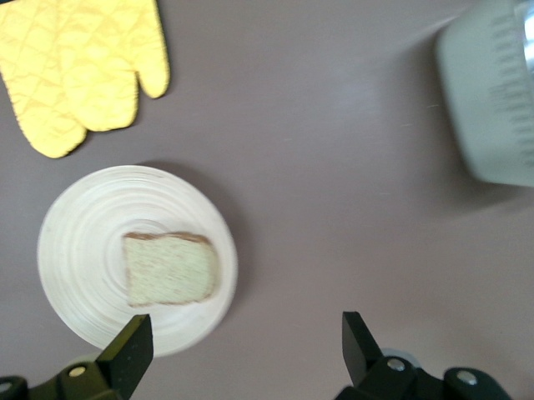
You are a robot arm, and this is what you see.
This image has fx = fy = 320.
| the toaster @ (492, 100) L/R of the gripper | right |
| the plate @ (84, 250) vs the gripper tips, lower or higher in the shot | higher |
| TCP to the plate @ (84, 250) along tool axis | 34.2cm |
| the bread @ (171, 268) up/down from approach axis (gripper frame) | down: 8.1cm |
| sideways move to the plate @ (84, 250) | left: 27.8cm |
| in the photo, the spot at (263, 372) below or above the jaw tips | below |
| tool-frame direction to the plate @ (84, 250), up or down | down |
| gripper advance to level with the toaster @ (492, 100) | 24.3cm |
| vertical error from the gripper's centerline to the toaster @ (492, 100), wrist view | up: 15.6cm |
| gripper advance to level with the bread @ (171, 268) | 32.1cm |
